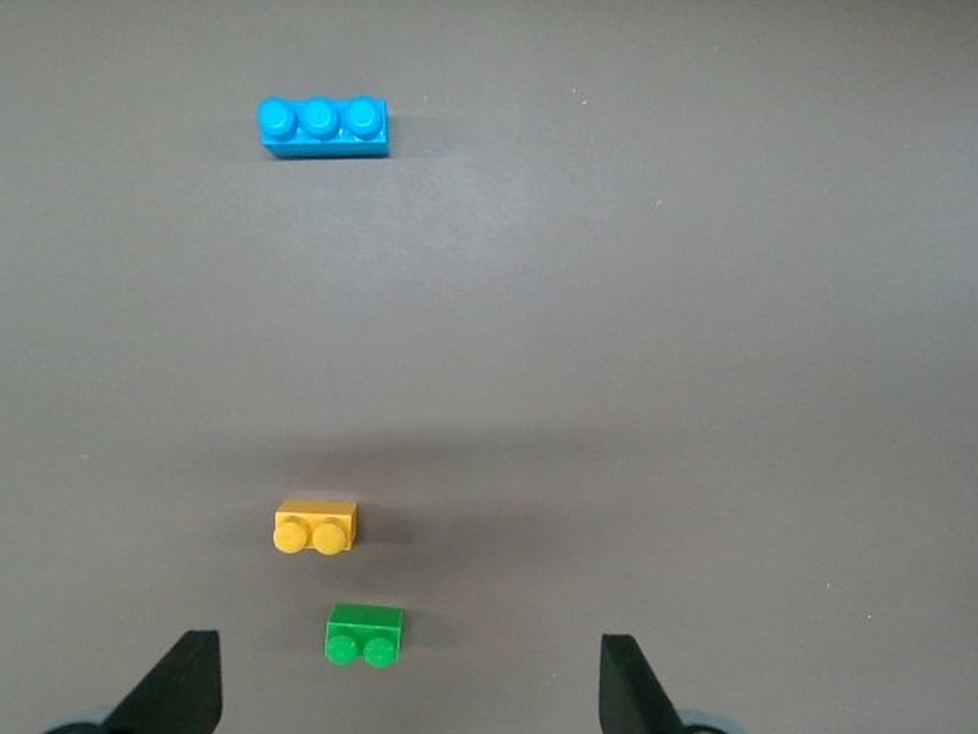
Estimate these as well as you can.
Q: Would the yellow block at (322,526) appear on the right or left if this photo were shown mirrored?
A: right
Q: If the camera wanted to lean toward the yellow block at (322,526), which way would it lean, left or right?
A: left
